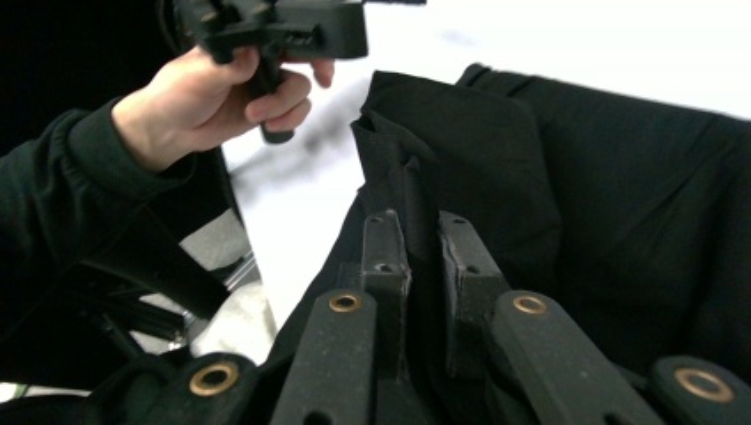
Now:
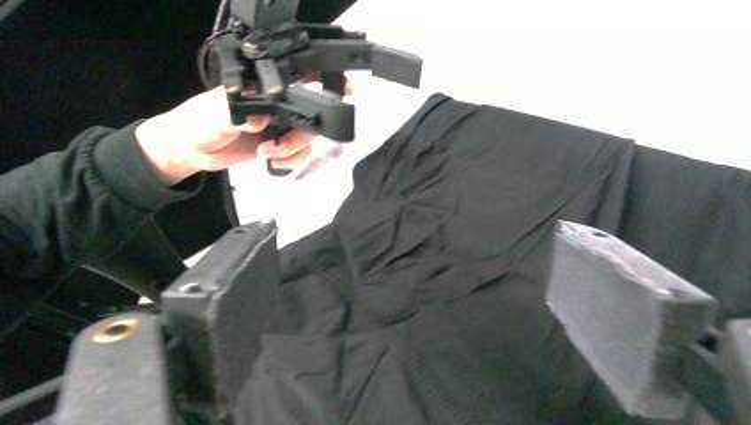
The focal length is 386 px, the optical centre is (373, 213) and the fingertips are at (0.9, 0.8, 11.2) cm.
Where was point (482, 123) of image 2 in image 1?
[540, 95]
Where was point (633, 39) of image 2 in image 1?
out of view
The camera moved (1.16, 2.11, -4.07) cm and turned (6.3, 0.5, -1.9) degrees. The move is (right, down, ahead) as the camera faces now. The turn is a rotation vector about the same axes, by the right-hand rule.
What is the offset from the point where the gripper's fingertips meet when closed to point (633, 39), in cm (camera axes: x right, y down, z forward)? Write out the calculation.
In image 1: out of view, so can't triangulate
Depth by eye ≈ 21.8 cm
Right of the camera ≈ 14.8 cm
Down from the camera ≈ -10.0 cm
From the fingertips = (right, down, depth) - fingertips = (14.8, -10.0, 21.8) - (0.9, 0.8, 11.2) = (13.9, -10.8, 10.6) cm
Between the fingers? no
